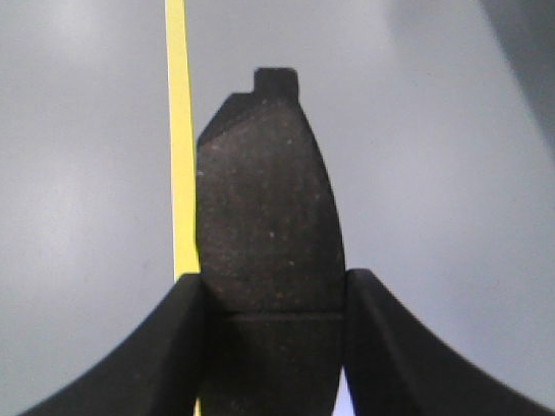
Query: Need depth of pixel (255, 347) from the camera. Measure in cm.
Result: 12 centimeters
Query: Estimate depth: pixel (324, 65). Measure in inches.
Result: 57 inches
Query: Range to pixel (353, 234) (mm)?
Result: 1206 millimeters
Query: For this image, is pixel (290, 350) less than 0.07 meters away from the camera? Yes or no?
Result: No
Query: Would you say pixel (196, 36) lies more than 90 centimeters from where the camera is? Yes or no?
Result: Yes
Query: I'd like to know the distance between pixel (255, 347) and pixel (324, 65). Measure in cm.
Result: 141 centimeters
